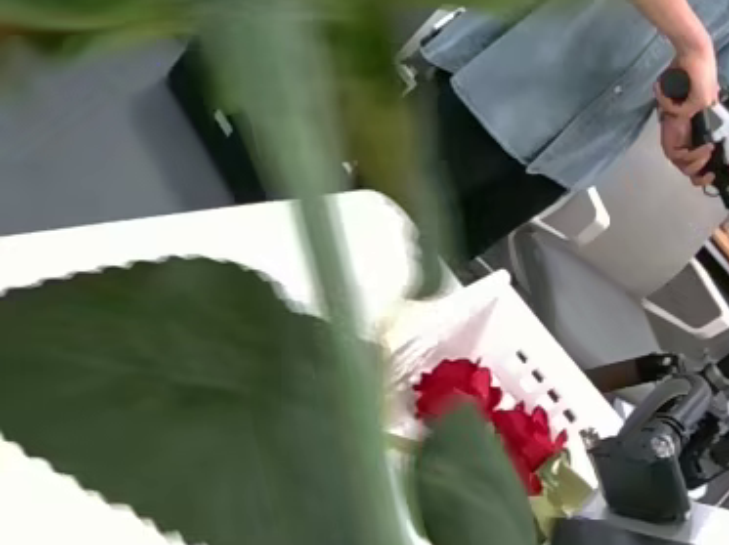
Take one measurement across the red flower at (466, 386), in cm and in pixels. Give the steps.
Physical size ≈ 7.4 cm
Opposite edges: (415, 390), (495, 385)
Size in the image = √((495 − 415)² + (390 − 385)²) = 80 px
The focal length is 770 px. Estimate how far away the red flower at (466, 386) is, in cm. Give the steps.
Depth = focal length × physical size ÷ size in the image = 770 × 7.4 ÷ 80 = 71.2 cm
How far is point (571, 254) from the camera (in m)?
2.178
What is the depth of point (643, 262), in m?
2.169
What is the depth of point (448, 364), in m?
0.700
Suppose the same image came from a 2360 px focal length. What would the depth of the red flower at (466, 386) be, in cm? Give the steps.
Depth = focal length × physical size ÷ size in the image = 2360 × 7.4 ÷ 80 = 218.3 cm
